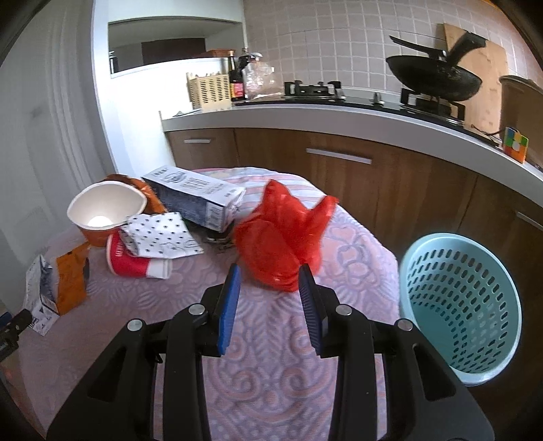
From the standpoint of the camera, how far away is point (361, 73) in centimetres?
68.1

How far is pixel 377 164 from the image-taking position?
1.195ft

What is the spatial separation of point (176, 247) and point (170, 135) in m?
0.705

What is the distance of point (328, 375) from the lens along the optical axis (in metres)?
0.119

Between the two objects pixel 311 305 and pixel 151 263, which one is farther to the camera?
pixel 151 263

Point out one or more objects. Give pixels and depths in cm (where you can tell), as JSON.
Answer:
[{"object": "light blue perforated basket", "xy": [462, 305]}, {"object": "crumpled red plastic bag", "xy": [282, 237], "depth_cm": 16.2}, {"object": "dotted paper bag", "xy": [160, 237], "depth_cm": 19.6}, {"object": "black wok", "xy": [434, 78]}, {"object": "kitchen counter", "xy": [339, 115], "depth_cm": 34.6}, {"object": "blue-white carton", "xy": [193, 197], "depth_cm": 22.3}]

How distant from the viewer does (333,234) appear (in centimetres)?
24.2

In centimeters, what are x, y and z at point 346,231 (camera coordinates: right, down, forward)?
(9.2, 1.4, 24.7)

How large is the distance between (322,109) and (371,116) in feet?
0.320

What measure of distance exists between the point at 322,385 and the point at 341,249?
0.147m

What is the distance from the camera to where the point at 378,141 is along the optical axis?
32.9cm

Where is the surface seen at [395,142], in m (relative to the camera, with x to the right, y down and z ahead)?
(0.224, -0.141, 0.309)

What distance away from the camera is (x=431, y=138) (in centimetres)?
26.1

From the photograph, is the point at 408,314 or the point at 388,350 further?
the point at 408,314

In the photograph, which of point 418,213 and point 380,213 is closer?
point 418,213

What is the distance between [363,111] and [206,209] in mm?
341

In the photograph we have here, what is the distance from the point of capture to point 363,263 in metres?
0.208

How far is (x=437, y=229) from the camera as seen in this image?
346 mm
